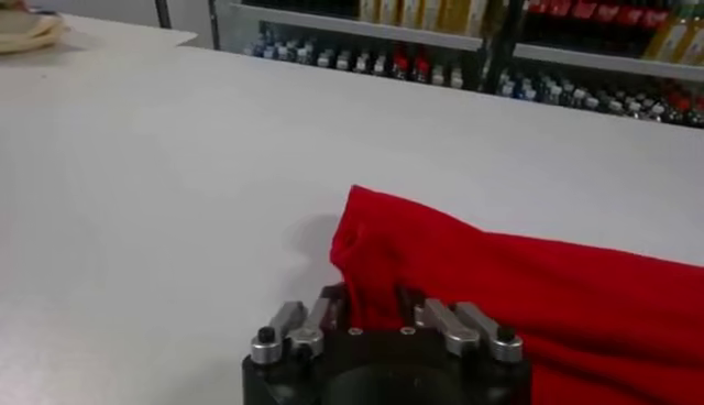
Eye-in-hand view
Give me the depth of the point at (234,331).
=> From where the picture was taken, the point at (234,331) is about 0.210 m away.
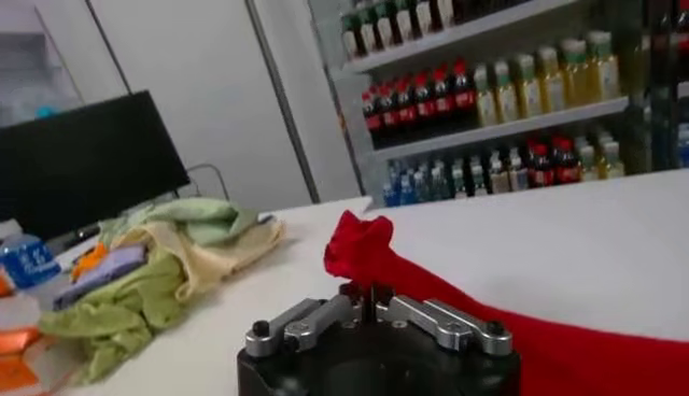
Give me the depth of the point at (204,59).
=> From where the picture was taken, the point at (204,59) is about 2.092 m away.
